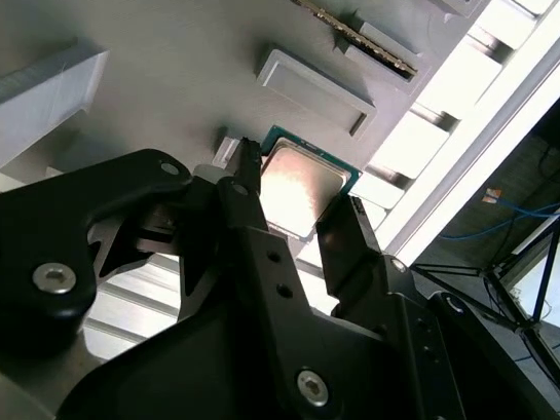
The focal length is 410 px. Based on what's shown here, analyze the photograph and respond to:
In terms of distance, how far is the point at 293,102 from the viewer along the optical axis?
0.660ft

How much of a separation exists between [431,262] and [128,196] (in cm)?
138.9

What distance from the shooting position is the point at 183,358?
0.213 feet

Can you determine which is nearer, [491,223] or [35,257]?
[35,257]

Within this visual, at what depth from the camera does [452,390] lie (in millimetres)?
78

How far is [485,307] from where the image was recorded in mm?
1055

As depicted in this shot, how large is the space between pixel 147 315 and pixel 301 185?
0.631ft

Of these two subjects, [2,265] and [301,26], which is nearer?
[2,265]

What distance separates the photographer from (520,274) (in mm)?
1219

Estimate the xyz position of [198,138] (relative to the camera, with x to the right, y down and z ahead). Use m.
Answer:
(-0.043, -0.038, 0.213)

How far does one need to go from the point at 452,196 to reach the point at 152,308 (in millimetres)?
214

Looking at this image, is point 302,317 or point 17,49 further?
point 17,49

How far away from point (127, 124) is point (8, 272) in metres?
0.161

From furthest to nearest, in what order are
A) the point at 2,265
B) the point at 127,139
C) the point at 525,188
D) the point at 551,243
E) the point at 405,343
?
the point at 525,188 → the point at 551,243 → the point at 127,139 → the point at 405,343 → the point at 2,265

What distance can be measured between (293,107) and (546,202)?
1269 mm

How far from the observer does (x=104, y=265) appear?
98 millimetres

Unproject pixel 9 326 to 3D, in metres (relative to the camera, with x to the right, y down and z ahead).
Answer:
(-0.040, 0.017, 0.058)

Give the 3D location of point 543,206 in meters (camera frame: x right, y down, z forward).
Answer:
(0.775, -0.009, 1.213)

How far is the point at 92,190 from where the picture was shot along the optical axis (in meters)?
0.087

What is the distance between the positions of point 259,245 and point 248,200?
2.5 cm

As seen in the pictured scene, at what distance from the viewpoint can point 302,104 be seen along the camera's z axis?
19.4 centimetres

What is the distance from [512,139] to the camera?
224 millimetres

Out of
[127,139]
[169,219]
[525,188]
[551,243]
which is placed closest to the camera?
[169,219]
